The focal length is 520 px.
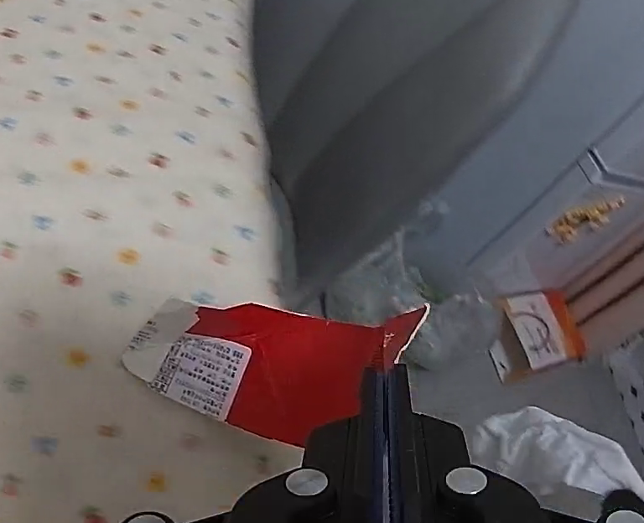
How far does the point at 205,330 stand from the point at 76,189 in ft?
0.301

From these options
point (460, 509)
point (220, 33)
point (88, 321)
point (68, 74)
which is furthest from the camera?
point (220, 33)

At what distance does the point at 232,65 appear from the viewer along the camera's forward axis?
0.964 ft

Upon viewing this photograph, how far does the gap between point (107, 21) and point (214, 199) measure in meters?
0.143

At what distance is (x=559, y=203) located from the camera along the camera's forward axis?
3.073ft

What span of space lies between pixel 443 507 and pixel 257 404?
85 mm

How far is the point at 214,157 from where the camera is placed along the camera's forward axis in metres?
0.244

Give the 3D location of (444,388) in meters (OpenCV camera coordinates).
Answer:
(0.282, 0.300, 1.162)

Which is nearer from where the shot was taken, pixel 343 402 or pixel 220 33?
pixel 343 402

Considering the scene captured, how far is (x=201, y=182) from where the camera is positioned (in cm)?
23.3

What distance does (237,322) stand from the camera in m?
0.164

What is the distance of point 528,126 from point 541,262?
341 mm

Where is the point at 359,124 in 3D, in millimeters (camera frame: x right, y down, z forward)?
(40, -154, 564)

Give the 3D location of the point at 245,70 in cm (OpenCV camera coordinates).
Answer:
(-4.9, -11.7, 30.2)

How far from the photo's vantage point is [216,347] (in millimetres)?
161

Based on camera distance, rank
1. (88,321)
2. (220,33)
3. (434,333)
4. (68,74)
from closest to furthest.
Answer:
(88,321)
(68,74)
(220,33)
(434,333)

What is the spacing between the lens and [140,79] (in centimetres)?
25.1

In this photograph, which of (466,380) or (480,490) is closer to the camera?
(480,490)

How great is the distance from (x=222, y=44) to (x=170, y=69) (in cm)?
5.1

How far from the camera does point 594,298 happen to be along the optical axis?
1.307 m

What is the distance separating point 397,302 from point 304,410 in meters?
0.884

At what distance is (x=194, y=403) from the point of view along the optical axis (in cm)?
15.9

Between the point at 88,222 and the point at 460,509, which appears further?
the point at 88,222
